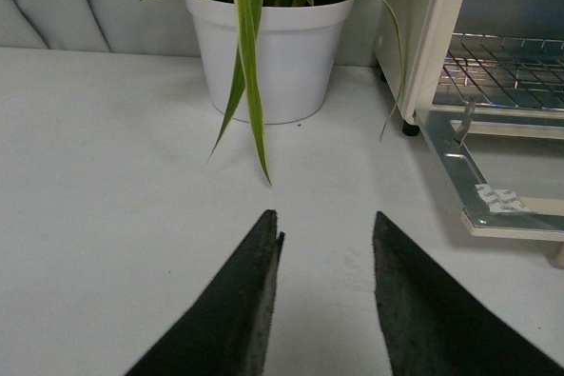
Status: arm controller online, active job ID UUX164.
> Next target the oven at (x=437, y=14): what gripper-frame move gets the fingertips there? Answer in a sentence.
The move that takes the tool tip to the oven at (x=437, y=14), in its own frame, is 11.9 cm to the right, 0.9 cm up and 25.4 cm forward.
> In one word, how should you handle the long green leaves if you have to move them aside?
Gently
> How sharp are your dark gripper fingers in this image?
Your gripper fingers look blurry in this image.
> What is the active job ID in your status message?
The active job ID is UUX164.
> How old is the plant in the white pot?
Can't tell from the photo.
